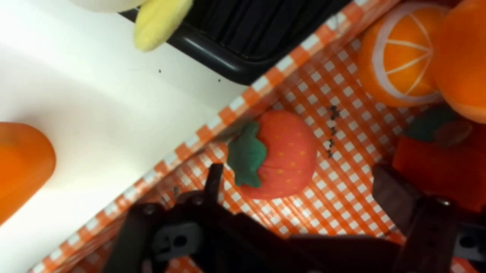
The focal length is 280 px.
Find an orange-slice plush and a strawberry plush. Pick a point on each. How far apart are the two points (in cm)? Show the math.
Orange-slice plush: pixel (397, 47), depth ≈ 14.2 cm
Strawberry plush: pixel (272, 154), depth ≈ 14.3 cm
Difference across the image ≈ 8.4 cm
Depth difference = 14.3 − 14.2 = 0.1 cm
Straight-line distance = √(difference across the image² + depth difference²) = √(8.4² + 0.1²) = 8.4 cm
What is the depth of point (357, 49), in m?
0.180
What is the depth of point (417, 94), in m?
0.147
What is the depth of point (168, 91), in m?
0.197
